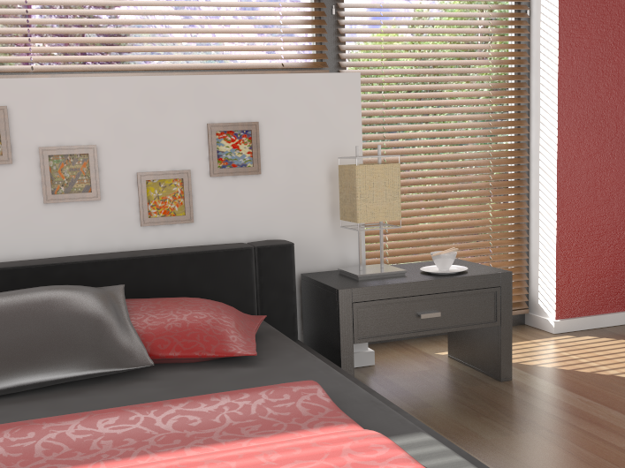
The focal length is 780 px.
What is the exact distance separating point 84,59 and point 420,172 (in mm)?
1539

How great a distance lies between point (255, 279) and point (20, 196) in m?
0.89

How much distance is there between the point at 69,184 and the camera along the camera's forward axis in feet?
9.21

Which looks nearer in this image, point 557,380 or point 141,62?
point 557,380

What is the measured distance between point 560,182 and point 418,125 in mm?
706

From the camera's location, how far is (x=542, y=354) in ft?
11.0

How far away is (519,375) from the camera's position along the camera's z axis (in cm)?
307

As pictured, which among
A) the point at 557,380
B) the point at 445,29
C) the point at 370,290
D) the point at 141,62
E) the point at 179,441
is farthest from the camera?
the point at 445,29

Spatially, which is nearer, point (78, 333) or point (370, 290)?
point (78, 333)

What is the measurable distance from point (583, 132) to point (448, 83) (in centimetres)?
65

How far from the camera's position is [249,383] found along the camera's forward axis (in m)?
2.05

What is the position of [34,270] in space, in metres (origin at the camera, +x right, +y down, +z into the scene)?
(-0.94, 0.12, 2.61)

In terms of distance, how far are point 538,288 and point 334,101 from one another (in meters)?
1.45

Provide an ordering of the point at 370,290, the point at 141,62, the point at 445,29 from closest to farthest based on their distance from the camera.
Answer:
the point at 370,290 → the point at 141,62 → the point at 445,29

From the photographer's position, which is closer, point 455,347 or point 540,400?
point 540,400

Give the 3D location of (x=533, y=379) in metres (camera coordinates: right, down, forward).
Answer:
(0.85, 0.56, 3.02)

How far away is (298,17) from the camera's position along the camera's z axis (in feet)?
11.2

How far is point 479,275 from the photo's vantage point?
9.57 ft

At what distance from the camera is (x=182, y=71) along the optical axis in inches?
127

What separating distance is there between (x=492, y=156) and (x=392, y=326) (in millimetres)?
1254

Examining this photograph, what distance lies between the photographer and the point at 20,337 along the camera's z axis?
2.05m

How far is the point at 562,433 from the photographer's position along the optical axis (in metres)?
2.46

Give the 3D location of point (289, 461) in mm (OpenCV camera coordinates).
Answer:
(-41, 411, 1397)
